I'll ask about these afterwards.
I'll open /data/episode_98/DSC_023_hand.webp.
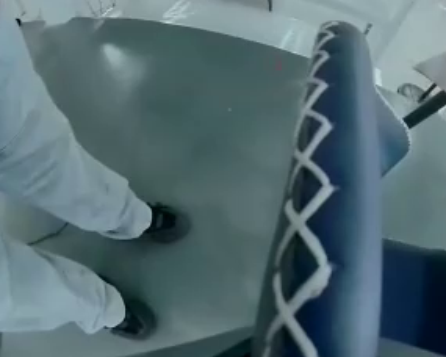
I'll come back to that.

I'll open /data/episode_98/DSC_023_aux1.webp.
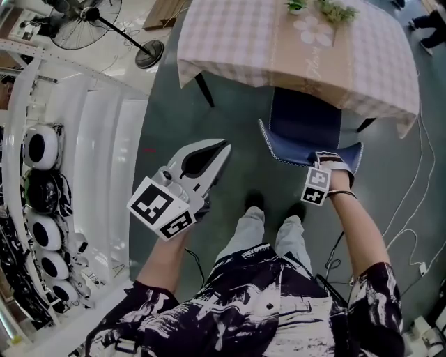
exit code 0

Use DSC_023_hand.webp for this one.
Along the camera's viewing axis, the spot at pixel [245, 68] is 1.200 m out.
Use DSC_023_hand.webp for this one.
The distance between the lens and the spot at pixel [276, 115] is 1.064 m.
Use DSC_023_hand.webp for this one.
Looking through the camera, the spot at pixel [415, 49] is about 1.862 m away.
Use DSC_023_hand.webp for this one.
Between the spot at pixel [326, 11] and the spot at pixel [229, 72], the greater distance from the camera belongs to the spot at pixel [326, 11].
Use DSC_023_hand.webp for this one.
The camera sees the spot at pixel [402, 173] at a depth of 0.919 m.
